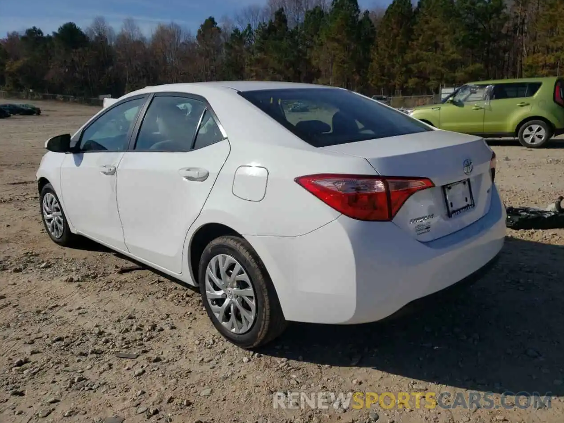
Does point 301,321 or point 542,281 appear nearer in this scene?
point 301,321

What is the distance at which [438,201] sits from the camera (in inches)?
110

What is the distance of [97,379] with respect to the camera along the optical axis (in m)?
2.95

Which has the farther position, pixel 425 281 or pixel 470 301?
pixel 470 301

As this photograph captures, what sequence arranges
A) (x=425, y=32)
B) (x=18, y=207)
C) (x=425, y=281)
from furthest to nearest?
(x=425, y=32) → (x=18, y=207) → (x=425, y=281)

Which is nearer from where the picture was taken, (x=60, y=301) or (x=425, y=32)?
(x=60, y=301)

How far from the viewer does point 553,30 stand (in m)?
45.2

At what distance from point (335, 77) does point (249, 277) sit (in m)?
59.9

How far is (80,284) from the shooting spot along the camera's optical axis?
435 centimetres

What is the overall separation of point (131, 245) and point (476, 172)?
2.55m

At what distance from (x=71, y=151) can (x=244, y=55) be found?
229 feet

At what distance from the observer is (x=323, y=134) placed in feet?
10.0

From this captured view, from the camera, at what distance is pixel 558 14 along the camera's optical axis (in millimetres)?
42494

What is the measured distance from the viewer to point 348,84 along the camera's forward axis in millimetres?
60657

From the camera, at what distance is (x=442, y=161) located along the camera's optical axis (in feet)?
9.33

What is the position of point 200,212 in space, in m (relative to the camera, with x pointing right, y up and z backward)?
(-0.51, 0.00, -3.19)

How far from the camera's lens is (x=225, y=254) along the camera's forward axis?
3.11 metres

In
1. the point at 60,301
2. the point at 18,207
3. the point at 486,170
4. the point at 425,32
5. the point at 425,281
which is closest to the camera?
the point at 425,281

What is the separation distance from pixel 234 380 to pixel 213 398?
7.5 inches

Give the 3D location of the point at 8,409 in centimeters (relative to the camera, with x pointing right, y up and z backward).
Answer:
(-145, -105, -271)

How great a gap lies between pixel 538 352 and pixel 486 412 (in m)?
0.74

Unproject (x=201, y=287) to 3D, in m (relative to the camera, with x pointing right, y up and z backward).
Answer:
(-0.53, -0.50, -3.38)

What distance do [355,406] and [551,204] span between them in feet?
14.1
